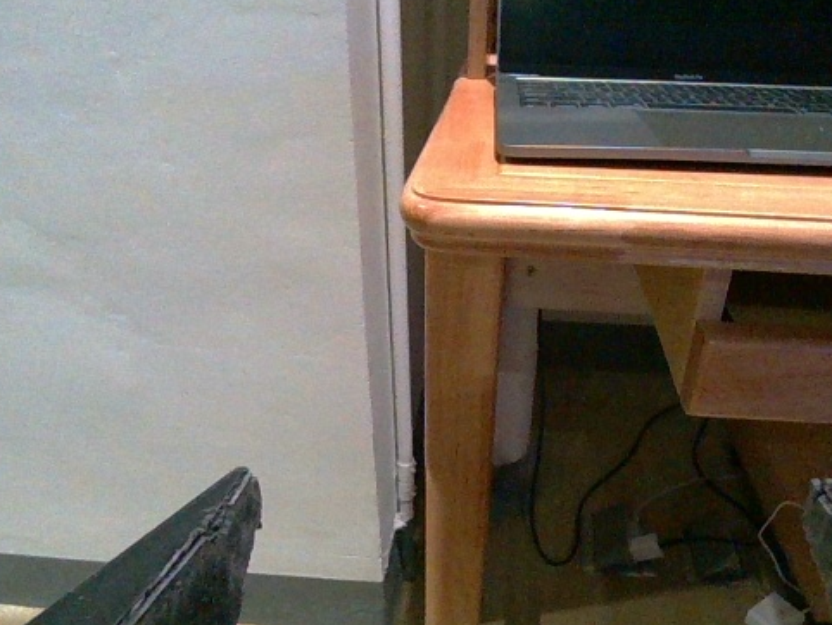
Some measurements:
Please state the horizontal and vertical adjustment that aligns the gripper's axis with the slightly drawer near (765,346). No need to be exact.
right by 13 centimetres, down by 9 centimetres

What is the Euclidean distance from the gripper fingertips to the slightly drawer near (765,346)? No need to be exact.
27 centimetres

